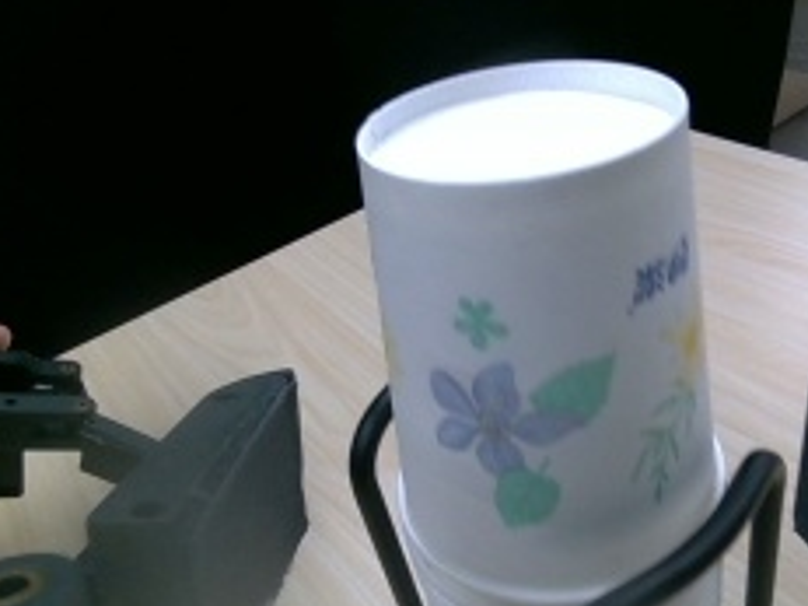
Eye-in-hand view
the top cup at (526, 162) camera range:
10 cm
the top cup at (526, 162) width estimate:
5 cm
